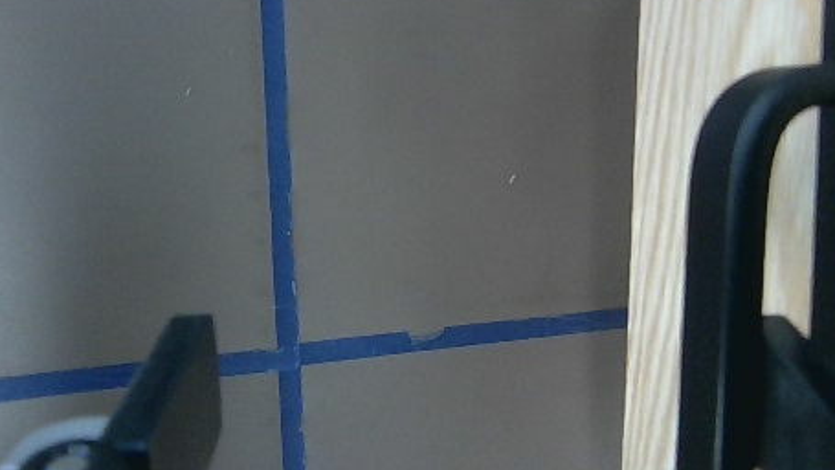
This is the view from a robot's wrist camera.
To grab the handle bar near <727, 300>, do I steer left or right? Use a full sentence.
With respect to the fingers, the handle bar near <727, 300> is located on the right.
How far above or below the gripper's pointing line is the handle bar near <727, 300> in the wrist camera image (cm)? Use a full sentence.
For the arm to point straight at the handle bar near <727, 300>, its up/down shift in the gripper's own frame is 1.7 cm up.
